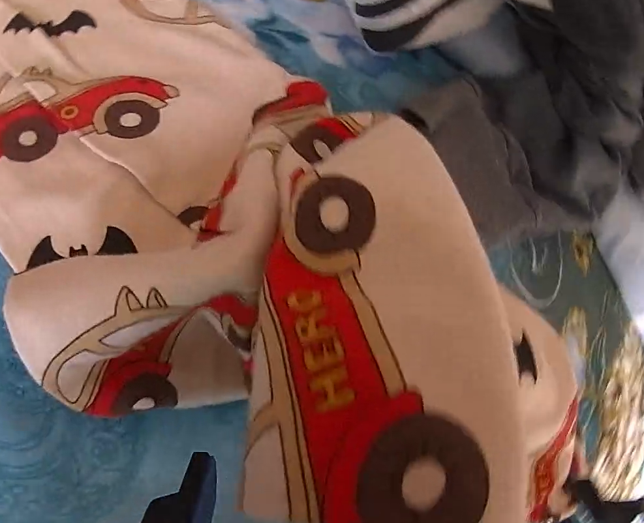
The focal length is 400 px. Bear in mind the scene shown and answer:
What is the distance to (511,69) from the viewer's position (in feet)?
0.734

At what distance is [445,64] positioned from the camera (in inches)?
9.23

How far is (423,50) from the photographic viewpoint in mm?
234

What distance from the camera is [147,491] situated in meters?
0.141

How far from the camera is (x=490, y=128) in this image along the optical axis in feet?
0.769

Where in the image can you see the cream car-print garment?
[150, 173]

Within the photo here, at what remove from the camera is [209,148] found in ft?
0.543

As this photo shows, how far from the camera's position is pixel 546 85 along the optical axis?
0.220 metres
